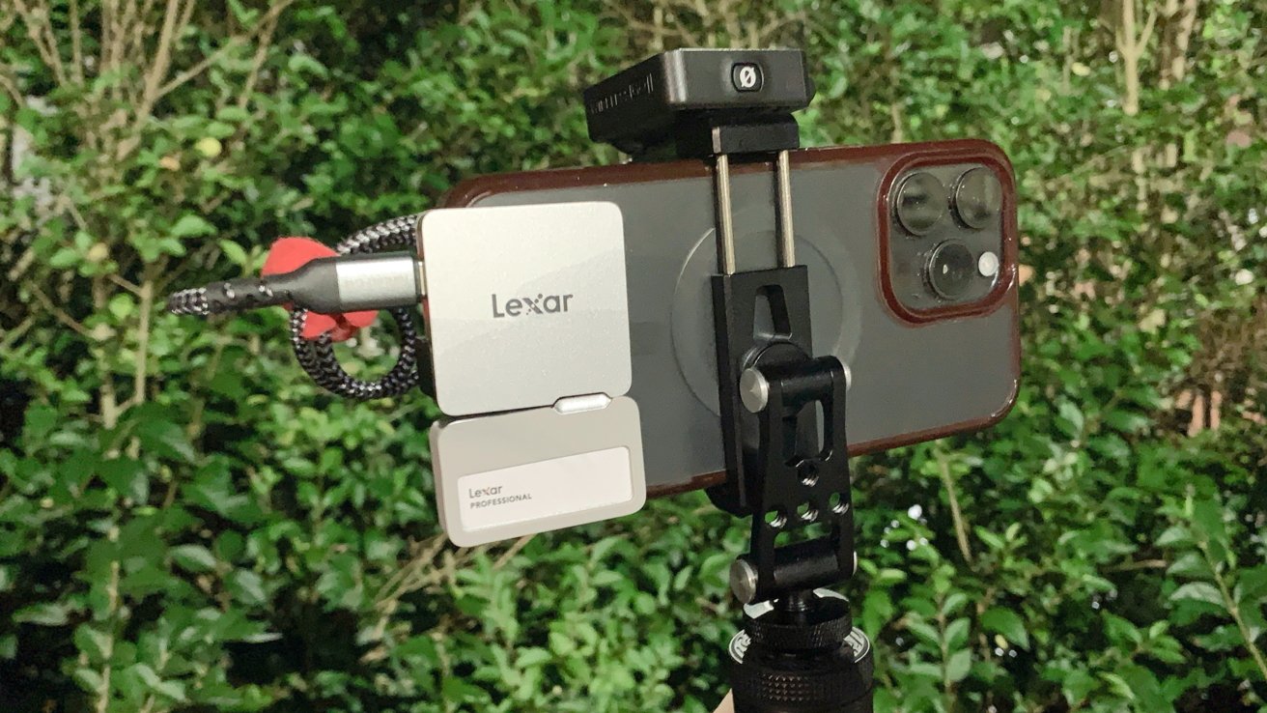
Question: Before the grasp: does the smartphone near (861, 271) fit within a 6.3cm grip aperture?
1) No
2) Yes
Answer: 1

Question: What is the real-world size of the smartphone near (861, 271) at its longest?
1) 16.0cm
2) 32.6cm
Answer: 1

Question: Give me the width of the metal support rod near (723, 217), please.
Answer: 0.4cm.

